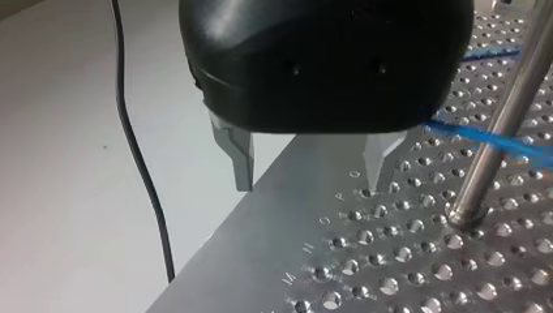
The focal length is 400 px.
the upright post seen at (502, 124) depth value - 16.9 centimetres.
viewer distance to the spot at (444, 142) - 25.9 centimetres.
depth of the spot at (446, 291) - 18.8 centimetres.
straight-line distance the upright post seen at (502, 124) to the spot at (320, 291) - 11.0 centimetres.
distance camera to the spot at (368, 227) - 21.6 centimetres.
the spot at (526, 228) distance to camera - 21.1 centimetres.
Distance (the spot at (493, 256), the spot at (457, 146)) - 8.1 centimetres.
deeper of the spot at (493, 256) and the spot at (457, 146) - The spot at (457, 146).
